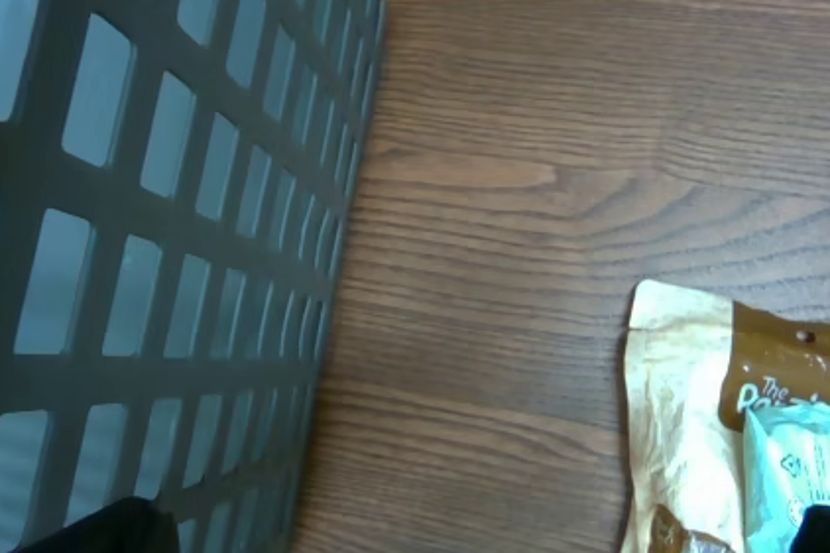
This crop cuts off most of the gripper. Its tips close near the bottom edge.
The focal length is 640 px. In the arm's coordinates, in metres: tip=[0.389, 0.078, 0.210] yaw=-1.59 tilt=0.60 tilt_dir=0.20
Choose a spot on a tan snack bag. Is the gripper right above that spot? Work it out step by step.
Tan snack bag: at (724, 359)
Where the gripper would land: (530, 437)
Error right in the picture ≈ 0.084 m
Error up in the picture ≈ 0.037 m
Picture right, in the arm's axes = (cos(yaw), sin(yaw)) = (cos(-1.59), sin(-1.59)) = (-0.019, -1.000)
Picture up, in the arm's axes = (-sin(yaw), cos(yaw)) = (1.000, -0.019)
Move = error right × picture right + error up × picture up = 0.084 × (-0.019, -1.000) + 0.037 × (1.000, -0.019) = (0.035, -0.085) m
New position = tip + move = (0.389, 0.078) + (0.035, -0.085) = (0.424, -0.007) m
Distance to move = √(0.035² + (-0.085)²) = 0.092 m
Lined up (within 0.02 m)? 0.092 ≥ 0.02, so no
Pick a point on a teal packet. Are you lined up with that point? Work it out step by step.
Teal packet: at (825, 459)
Where the gripper would land: (530, 437)
Error right in the picture ≈ 0.116 m
Error up in the picture ≈ -0.003 m
Picture right, in the arm's axes = (cos(yaw), sin(yaw)) = (cos(-1.59), sin(-1.59)) = (-0.019, -1.000)
Picture up, in the arm's axes = (-sin(yaw), cos(yaw)) = (1.000, -0.019)
Move = error right × picture right + error up × picture up = 0.116 × (-0.019, -1.000) + (-0.003) × (1.000, -0.019) = (-0.005, -0.116) m
New position = tip + move = (0.389, 0.078) + (-0.005, -0.116) = (0.384, -0.038) m
Distance to move = √((-0.005)² + (-0.116)²) = 0.116 m
Lined up (within 0.02 m)? 0.116 ≥ 0.02, so no
